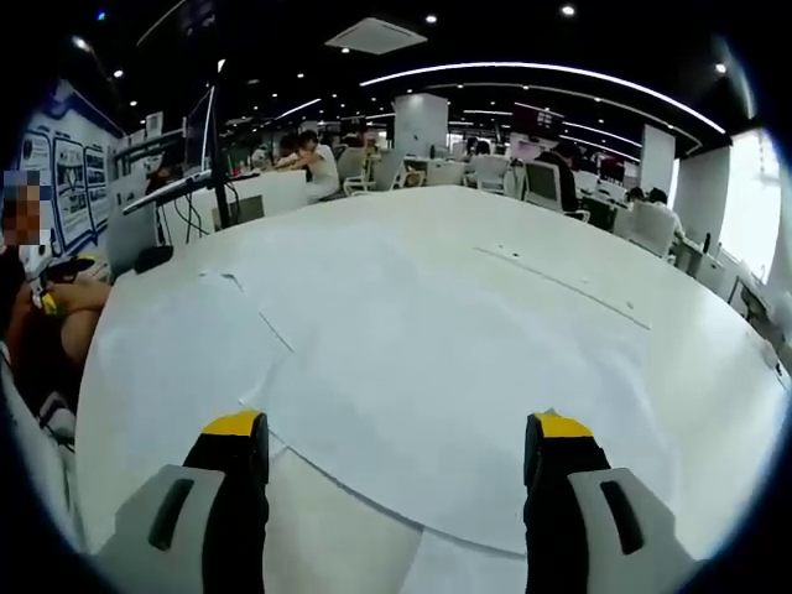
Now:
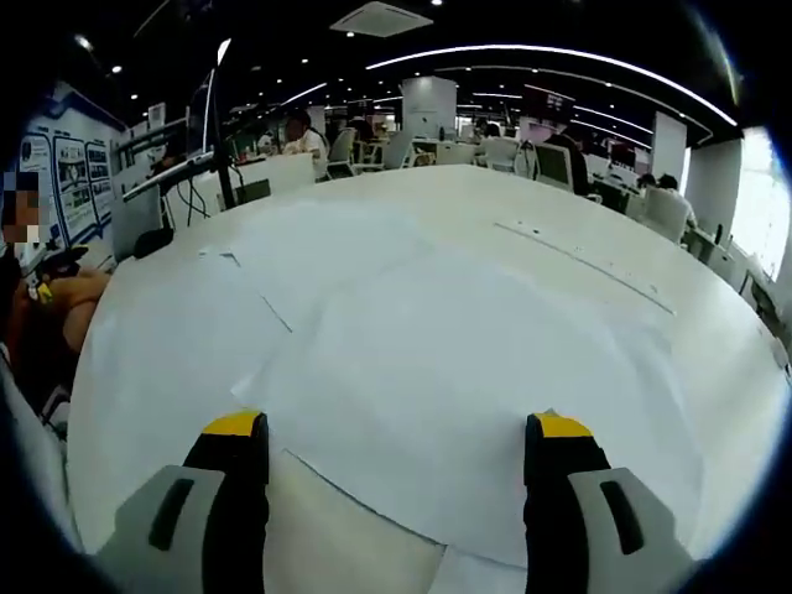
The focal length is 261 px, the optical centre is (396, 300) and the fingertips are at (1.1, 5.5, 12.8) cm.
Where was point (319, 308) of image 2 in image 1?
[316, 330]
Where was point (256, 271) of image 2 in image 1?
[256, 292]
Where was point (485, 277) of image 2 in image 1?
[465, 302]
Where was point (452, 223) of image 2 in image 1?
[437, 249]
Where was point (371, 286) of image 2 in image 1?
[362, 309]
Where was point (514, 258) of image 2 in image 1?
[493, 282]
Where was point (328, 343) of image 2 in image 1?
[323, 361]
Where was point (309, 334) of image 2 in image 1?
[308, 353]
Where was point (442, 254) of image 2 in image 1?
[430, 278]
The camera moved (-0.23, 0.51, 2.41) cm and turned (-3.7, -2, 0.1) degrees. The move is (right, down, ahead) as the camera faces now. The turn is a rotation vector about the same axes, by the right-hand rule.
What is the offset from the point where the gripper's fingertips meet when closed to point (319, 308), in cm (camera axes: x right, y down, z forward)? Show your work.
Same point in image 1: (316, 330)
Lens distortion: small
With the camera's turn undone = (316, 330) rotated by (3.7, 2, -0.1) degrees = (326, 313)
Shift in x = 326 - 319 = 7 px, too small to triangulate
Depth ≈ 18.9 cm
Right of the camera = (x - centre x) * depth / focal length = (319 - 396) * 18.9 / 261 = -5.6 cm
Down from the camera = (y - centre y) * depth / focal length = (308 - 300) * 18.9 / 261 = 0.6 cm
From the fingertips = (right, down, depth) - fingertips = (-5.6, 0.6, 18.9) - (1.1, 5.5, 12.8) = (-6.7, -4.9, 6.1) cm
Between the fingers? no
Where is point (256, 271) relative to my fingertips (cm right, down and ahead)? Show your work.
Same point in image 1: (256, 292)
Lens distortion: large, but it has little effect on this depth
With the camera's turn undone = (256, 292) rotated by (3.7, 2, -0.1) degrees = (267, 276)
Shift in x = 267 - 256 = 11 px
Pixels from centre = 267 - 396 = -129 px
Depth = (focal length * move right - pixels from centre * move ahead) / shift = (261 * (-0.23) - (-129) * 2.41) / 11 = (-60.03 - (-310.89)) / 11 = 250.86 / 11 = 22.8 cm
Right of the camera ≈ -13.6 cm
Down from the camera ≈ -2.8 cm
From the fingertips = (right, down, depth) - fingertips = (-13.6, -2.8, 22.8) - (1.1, 5.5, 12.8) = (-14.7, -8.3, 10.0) cm
Between the fingers? no
